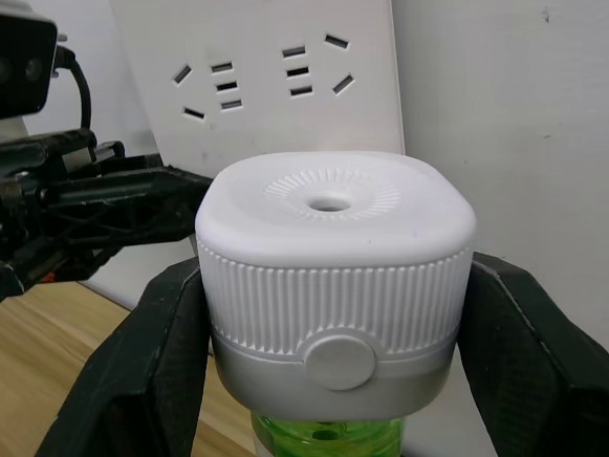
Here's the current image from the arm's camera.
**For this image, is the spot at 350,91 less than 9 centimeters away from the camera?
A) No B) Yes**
A) No

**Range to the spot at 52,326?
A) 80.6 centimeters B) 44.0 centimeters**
B) 44.0 centimeters

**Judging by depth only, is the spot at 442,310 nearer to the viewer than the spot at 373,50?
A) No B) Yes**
B) Yes

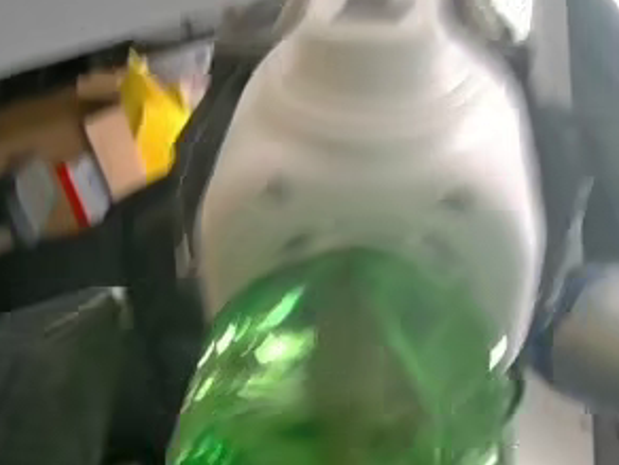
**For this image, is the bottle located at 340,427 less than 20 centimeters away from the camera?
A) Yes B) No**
A) Yes

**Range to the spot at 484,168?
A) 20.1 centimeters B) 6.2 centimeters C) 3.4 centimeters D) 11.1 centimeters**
D) 11.1 centimeters

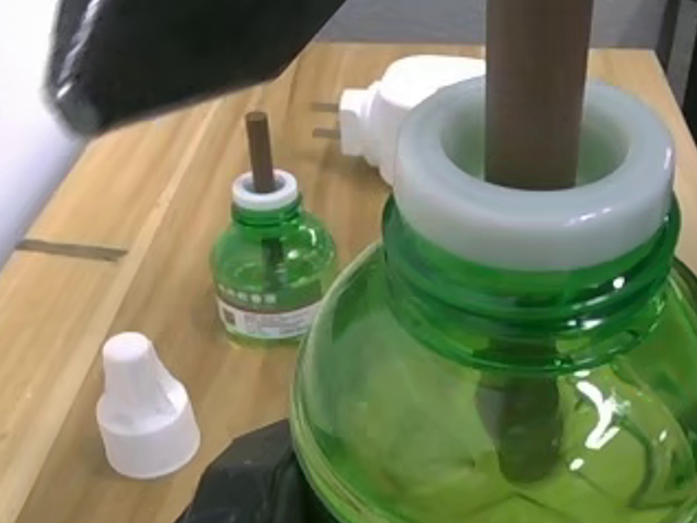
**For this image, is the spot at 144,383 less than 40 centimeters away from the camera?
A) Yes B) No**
A) Yes

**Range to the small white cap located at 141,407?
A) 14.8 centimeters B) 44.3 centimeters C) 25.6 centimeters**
C) 25.6 centimeters

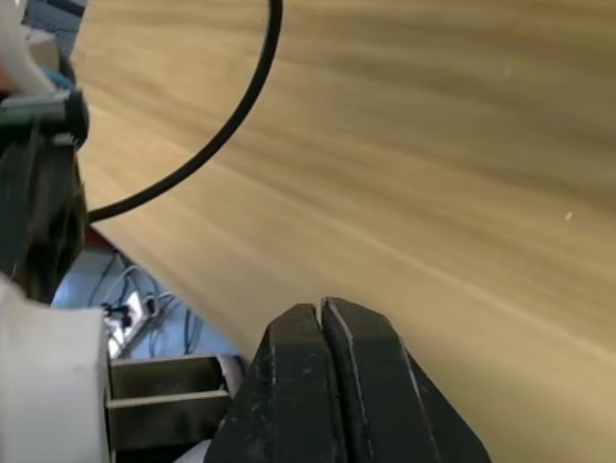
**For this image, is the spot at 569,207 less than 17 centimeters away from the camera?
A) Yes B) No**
B) No

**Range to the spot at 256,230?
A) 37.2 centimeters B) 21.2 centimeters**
A) 37.2 centimeters

